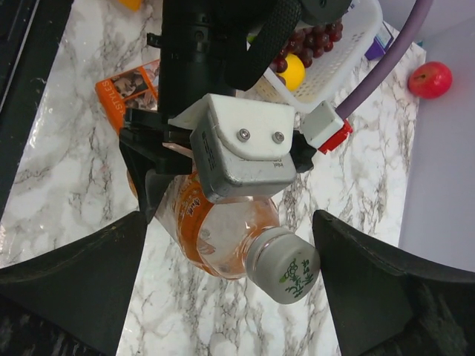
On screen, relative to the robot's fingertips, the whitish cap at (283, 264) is lower.
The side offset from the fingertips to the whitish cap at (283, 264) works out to 2.5 cm to the right.
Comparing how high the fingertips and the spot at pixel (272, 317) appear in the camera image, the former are higher.
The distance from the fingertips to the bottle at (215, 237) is 2.3 cm.
